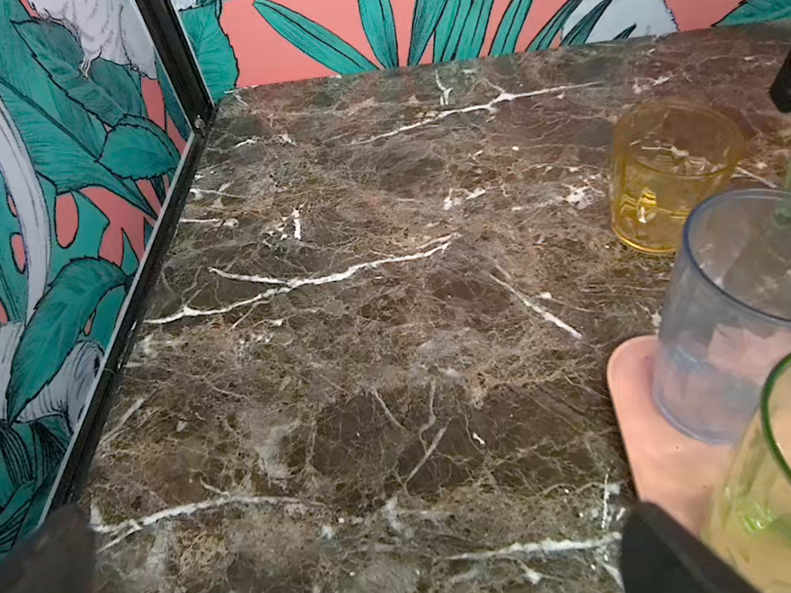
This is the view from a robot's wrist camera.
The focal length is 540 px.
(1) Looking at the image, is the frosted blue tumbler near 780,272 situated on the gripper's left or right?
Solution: Easy: right.
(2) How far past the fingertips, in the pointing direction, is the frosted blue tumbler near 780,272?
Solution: The frosted blue tumbler near 780,272: 18.6 cm.
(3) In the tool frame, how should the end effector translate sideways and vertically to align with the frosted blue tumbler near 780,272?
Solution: Shift 23.5 cm to the right and 6.5 cm down.
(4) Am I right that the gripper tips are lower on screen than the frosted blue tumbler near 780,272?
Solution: Yes.
